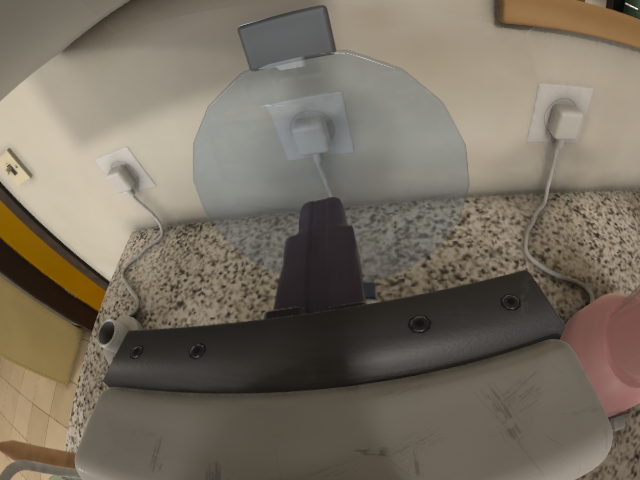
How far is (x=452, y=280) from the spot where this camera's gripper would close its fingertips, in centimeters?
23.1

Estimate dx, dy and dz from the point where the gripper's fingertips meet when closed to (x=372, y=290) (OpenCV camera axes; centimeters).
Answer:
(3.7, 5.0, 7.2)

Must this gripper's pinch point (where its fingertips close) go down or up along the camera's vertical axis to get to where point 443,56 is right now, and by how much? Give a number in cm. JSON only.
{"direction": "up", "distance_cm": 16.5}

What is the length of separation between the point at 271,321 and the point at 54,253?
5.995ft

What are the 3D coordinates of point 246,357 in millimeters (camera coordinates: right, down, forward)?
(-16, 25, 61)

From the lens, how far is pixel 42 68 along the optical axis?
9.18 inches

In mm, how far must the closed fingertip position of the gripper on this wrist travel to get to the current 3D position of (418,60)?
208

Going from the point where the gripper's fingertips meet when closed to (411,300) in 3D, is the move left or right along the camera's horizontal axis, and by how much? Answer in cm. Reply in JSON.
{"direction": "right", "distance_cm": 1.7}

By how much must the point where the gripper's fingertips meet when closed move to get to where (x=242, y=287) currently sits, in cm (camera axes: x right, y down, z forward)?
(-10.2, 7.3, 22.8)

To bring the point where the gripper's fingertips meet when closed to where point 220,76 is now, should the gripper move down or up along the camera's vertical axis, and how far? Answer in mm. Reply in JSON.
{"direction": "up", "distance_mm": 159}

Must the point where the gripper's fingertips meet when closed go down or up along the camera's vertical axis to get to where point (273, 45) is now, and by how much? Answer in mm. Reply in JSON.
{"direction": "up", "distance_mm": 72}

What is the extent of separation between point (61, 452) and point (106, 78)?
0.47 meters

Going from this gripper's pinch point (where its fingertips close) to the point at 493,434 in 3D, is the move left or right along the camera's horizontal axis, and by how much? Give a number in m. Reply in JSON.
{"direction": "right", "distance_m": 0.024}

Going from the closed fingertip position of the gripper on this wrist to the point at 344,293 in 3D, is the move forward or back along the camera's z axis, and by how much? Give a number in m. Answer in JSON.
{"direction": "back", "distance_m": 0.064}

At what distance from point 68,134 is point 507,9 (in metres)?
0.56

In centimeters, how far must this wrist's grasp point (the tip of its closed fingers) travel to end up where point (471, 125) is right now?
25.2

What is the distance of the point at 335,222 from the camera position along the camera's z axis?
0.409 feet

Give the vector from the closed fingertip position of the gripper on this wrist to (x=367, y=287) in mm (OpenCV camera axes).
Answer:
(34, 48, 75)

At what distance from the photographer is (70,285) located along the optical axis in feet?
4.26

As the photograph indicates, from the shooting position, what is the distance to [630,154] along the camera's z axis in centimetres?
26.6
